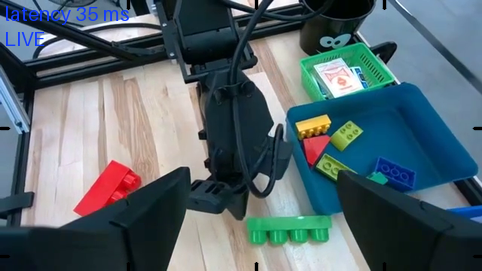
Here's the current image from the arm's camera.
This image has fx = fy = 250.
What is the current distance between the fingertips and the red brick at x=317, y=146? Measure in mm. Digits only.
335
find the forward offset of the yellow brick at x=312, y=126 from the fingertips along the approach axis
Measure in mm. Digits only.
325
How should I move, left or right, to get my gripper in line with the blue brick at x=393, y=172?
right
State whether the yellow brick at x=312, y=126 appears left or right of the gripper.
right
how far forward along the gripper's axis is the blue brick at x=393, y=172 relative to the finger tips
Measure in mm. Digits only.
273
